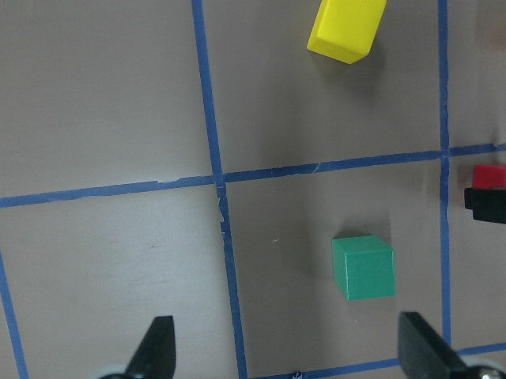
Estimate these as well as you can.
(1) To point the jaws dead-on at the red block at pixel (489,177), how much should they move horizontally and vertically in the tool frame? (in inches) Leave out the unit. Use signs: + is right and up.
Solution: 9, 2
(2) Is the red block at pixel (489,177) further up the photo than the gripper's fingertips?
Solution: yes
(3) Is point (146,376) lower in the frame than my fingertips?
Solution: yes
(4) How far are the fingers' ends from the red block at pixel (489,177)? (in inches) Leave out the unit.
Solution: 13
